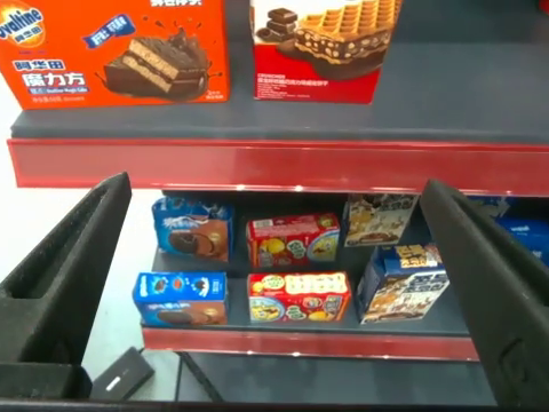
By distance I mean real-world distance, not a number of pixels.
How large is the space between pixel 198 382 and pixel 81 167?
77.9 centimetres

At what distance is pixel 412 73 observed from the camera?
0.33 m

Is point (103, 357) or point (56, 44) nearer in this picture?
point (56, 44)

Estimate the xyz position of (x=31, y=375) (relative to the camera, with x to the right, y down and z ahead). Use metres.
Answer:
(-0.041, 0.029, 0.060)

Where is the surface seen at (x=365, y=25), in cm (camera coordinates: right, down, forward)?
(5.8, -11.6, 24.8)

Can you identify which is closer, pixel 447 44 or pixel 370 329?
pixel 447 44

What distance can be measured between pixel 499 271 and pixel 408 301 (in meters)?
0.50

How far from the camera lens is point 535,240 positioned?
1.864 feet

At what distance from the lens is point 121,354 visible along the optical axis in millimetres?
1066

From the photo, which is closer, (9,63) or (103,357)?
(9,63)

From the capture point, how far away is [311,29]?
251mm

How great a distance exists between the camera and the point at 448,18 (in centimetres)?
40.8

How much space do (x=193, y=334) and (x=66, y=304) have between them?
1.797 feet

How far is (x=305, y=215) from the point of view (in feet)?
2.04

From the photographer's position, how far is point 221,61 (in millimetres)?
261

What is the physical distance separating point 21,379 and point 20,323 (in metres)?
0.01

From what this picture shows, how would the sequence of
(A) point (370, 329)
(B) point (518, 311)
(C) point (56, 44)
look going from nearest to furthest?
(B) point (518, 311) → (C) point (56, 44) → (A) point (370, 329)

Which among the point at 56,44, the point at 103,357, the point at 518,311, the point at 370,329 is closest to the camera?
the point at 518,311

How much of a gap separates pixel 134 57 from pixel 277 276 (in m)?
0.39

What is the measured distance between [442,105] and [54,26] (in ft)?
0.93

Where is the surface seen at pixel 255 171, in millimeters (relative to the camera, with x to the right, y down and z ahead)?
(-14, -25, 274)

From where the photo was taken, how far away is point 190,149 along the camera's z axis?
26.5 cm

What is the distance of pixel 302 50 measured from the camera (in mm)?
263
